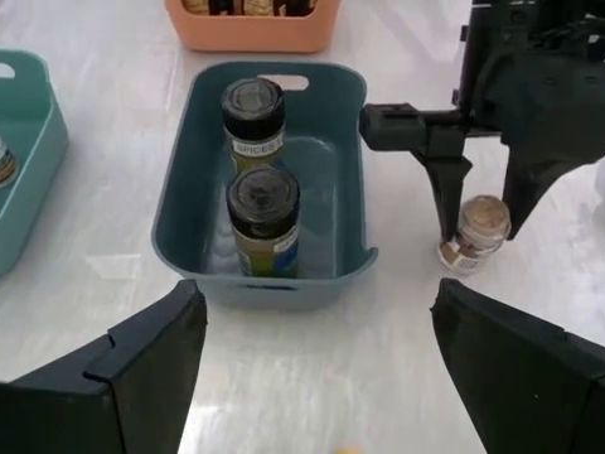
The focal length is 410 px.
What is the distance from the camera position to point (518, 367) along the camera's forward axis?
0.244 ft

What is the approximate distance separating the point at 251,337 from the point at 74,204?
20.3cm

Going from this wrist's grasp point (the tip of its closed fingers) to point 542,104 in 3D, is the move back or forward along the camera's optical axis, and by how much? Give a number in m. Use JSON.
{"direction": "forward", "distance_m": 0.107}

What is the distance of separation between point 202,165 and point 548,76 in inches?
9.72

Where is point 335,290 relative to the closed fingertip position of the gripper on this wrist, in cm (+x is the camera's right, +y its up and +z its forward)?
(1.6, -1.9, 14.6)

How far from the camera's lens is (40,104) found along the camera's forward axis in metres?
0.38

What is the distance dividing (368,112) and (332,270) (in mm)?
127

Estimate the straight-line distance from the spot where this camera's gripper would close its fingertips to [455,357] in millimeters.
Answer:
36

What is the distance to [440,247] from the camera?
0.33 m

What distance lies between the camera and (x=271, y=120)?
0.911 feet

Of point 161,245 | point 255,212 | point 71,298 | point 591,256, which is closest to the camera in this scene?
point 255,212

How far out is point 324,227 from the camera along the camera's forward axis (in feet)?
1.15

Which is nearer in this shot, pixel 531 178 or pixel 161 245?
pixel 161 245

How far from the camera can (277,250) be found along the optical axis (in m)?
0.26

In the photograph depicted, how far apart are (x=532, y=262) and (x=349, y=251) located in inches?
6.14

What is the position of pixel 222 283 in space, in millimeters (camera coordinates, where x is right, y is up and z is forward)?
(-48, -33, 242)

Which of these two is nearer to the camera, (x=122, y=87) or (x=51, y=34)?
(x=122, y=87)

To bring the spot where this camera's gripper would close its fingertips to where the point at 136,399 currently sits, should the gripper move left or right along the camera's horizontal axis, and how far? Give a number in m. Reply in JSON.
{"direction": "left", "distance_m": 0.031}

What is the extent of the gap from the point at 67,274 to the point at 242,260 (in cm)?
15.6

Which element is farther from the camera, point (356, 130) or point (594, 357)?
point (356, 130)

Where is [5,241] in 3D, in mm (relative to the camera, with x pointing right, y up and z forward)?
(-227, -11, 297)

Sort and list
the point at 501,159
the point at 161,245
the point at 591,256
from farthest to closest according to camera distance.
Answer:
the point at 501,159 → the point at 591,256 → the point at 161,245

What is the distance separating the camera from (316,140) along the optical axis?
0.40 metres

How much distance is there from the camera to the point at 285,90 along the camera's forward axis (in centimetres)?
36.5

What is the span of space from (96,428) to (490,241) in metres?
0.29

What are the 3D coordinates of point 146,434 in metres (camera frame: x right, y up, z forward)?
(-0.027, -0.036, 0.069)

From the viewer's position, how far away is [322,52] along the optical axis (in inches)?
19.15
